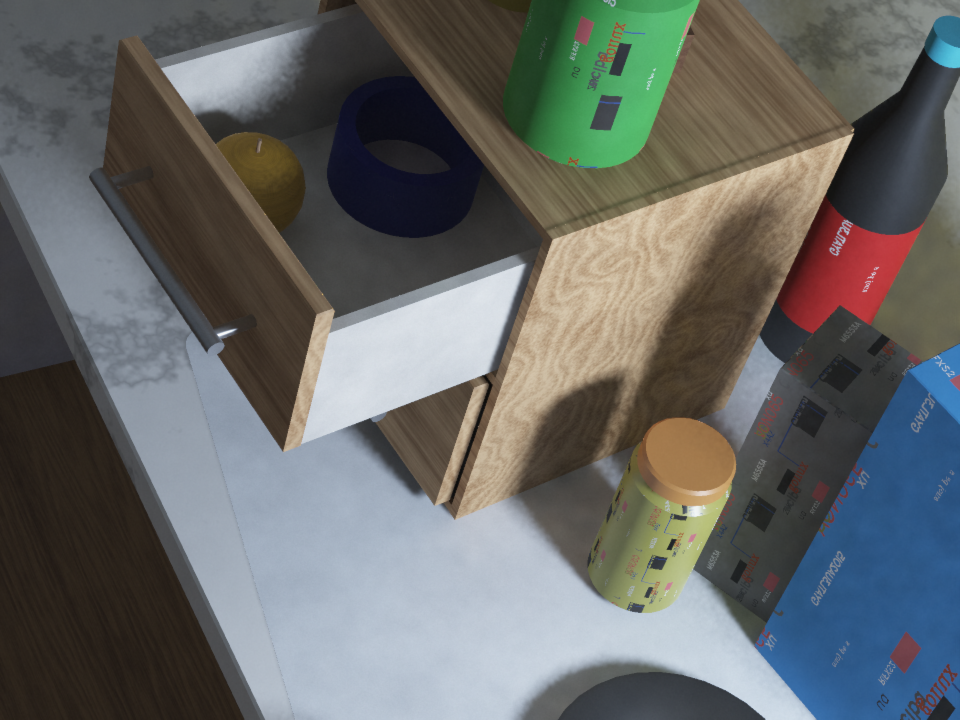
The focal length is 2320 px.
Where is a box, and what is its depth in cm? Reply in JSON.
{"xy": [800, 457], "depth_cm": 141.8}
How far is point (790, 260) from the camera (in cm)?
151.5
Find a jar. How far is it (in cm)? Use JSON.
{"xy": [661, 515], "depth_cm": 142.4}
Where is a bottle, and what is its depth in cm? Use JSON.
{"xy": [872, 201], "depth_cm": 154.4}
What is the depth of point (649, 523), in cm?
143.4
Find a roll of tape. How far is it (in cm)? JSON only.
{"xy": [388, 186], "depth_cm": 144.4}
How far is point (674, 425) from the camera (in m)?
1.438
